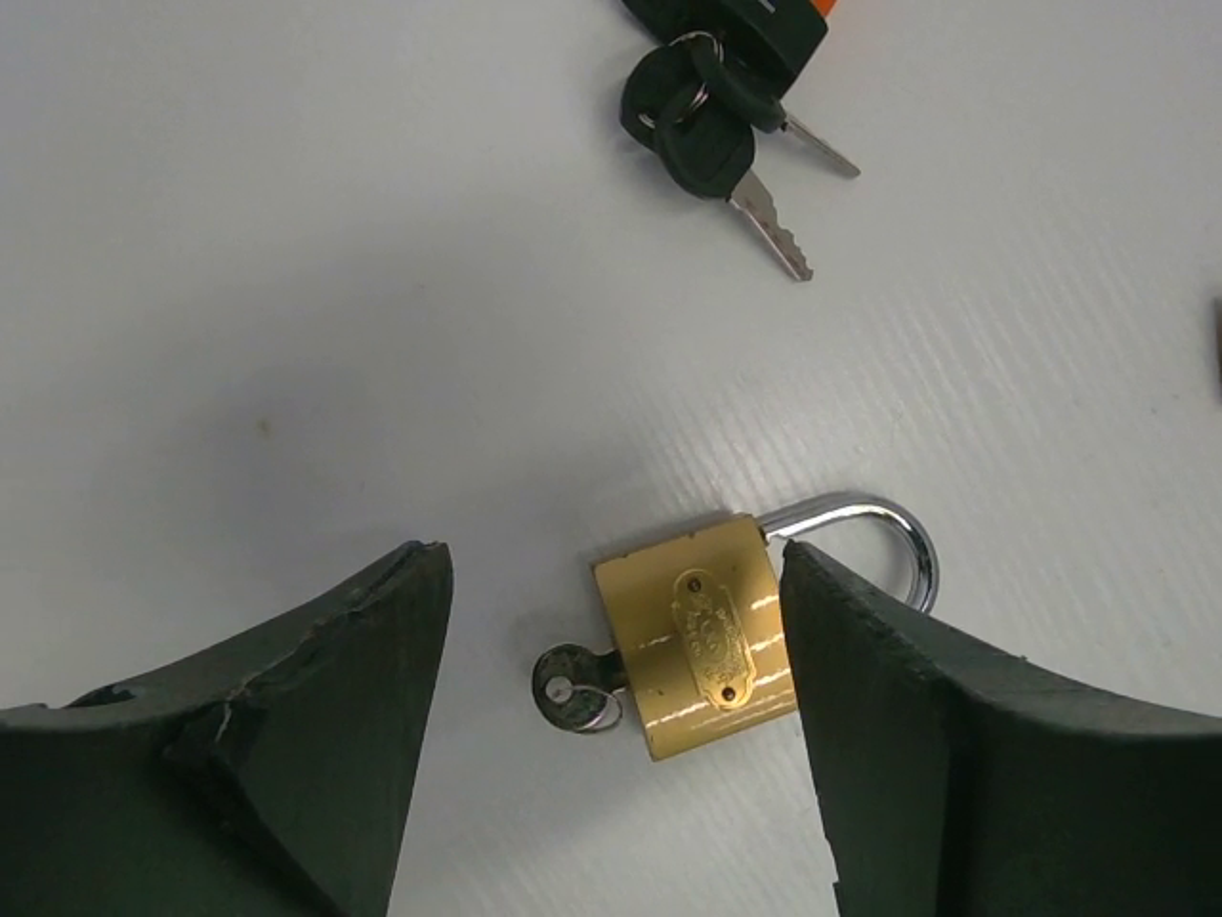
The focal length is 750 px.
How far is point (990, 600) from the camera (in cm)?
19.2
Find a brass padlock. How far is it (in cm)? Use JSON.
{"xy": [690, 600], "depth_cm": 16.7}
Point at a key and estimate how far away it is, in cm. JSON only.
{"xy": [732, 85], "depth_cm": 15.8}
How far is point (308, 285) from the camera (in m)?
0.172
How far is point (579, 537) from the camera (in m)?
0.180
